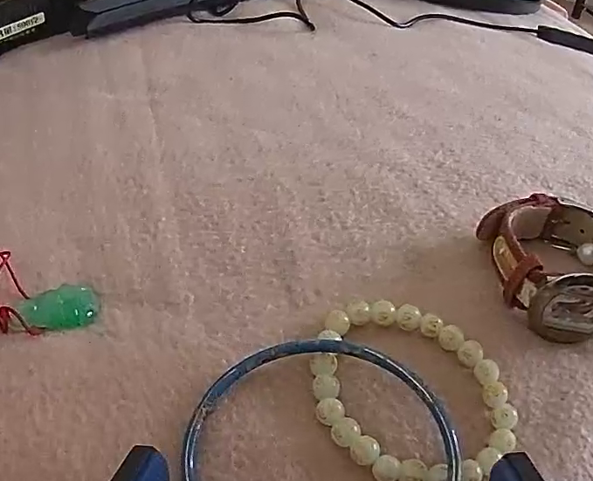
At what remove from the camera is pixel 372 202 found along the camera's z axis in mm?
208

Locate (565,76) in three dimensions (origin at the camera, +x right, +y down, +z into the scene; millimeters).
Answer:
(189, -124, 340)

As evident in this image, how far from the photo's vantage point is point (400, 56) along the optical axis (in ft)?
1.056

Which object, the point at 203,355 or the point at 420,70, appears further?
the point at 420,70

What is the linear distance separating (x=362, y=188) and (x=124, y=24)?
21.8 centimetres

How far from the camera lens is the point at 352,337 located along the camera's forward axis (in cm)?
16.0

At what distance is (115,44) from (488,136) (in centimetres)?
23.0

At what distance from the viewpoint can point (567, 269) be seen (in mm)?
190

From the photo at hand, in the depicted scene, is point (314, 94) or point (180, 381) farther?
point (314, 94)

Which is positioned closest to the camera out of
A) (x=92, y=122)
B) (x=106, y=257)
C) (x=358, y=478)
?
(x=358, y=478)

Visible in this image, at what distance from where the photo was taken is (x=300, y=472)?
0.127m

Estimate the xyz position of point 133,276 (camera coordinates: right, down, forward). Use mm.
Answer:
(-54, 11, 173)

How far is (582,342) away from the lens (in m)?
0.165

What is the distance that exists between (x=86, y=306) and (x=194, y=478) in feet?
0.222

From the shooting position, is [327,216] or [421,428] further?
[327,216]

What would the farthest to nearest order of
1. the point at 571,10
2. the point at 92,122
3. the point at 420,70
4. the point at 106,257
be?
1. the point at 571,10
2. the point at 420,70
3. the point at 92,122
4. the point at 106,257

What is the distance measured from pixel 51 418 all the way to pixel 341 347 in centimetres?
8.4

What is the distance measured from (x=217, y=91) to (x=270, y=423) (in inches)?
7.29

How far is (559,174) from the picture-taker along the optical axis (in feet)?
0.785

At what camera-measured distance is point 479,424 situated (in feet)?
0.456

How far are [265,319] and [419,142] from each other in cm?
12.6

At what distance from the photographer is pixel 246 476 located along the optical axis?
12.5 cm

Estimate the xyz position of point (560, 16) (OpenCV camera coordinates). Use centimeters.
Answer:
(27.1, -24.7, 48.6)
